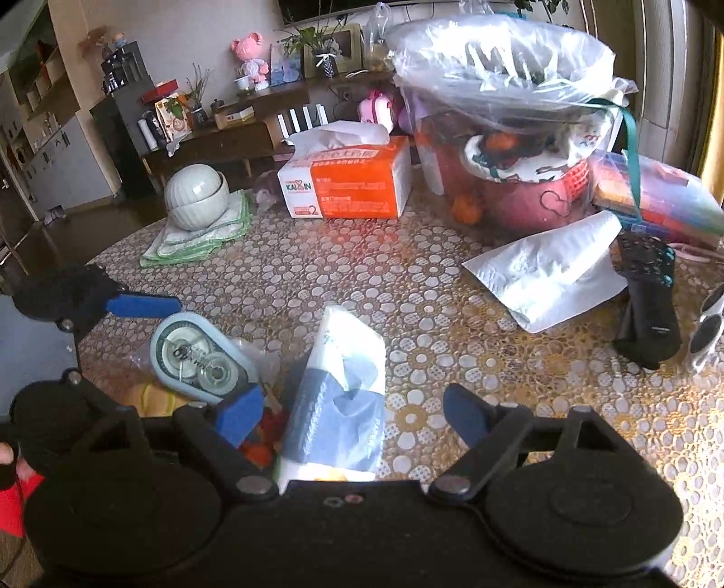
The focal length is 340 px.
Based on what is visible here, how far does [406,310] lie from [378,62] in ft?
4.456

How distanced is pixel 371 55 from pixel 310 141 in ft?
3.879

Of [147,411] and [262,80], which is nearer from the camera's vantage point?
[147,411]

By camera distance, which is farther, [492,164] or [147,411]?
[492,164]

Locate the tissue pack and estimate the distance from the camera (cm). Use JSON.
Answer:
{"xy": [338, 392], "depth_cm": 15.5}

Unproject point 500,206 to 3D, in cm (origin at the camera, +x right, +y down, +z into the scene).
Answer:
(13.0, -9.3, 27.4)

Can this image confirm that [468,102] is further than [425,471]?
Yes

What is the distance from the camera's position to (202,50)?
1494 mm

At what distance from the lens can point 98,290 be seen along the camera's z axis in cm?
16.5

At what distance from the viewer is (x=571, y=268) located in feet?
0.734

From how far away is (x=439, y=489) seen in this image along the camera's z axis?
0.178ft

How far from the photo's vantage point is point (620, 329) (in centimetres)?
19.3

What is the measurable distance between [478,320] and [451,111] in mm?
184

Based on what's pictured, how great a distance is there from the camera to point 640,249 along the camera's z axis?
0.216 meters

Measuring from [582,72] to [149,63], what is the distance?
2.728 metres

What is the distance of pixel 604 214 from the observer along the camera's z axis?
0.212 m

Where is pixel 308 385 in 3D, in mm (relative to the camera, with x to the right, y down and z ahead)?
(-22, 35, 151)

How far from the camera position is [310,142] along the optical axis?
34.7cm
